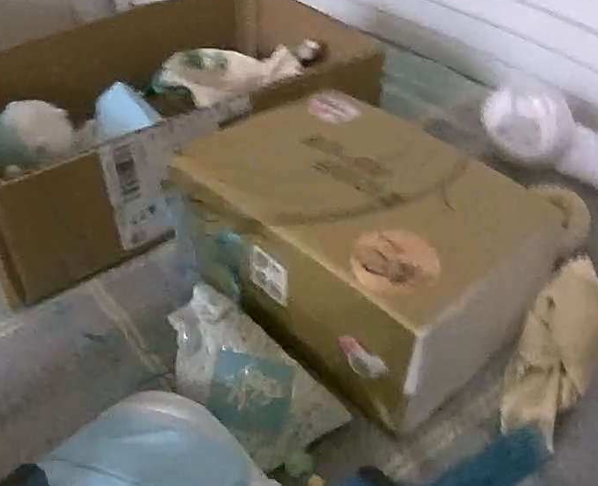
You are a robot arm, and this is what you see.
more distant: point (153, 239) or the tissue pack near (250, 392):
Point (153, 239)
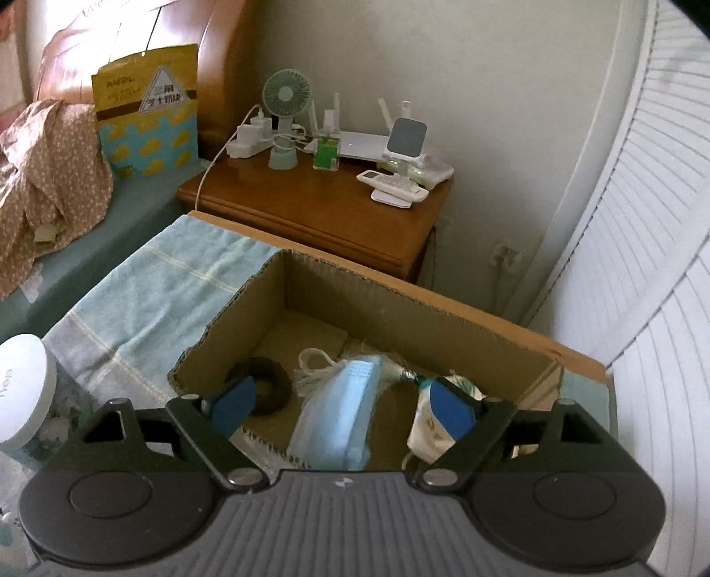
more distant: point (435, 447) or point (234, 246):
Point (234, 246)
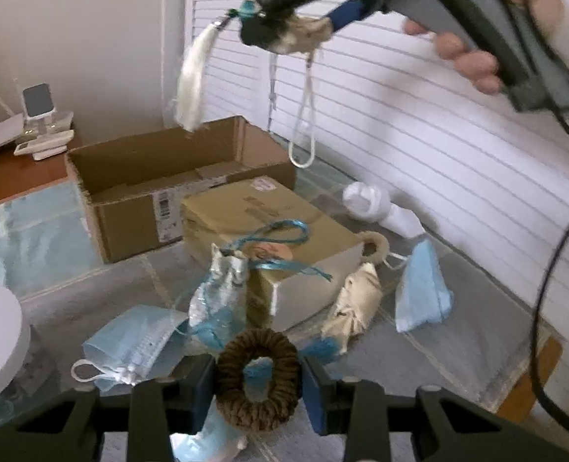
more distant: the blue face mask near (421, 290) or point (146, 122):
Point (146, 122)
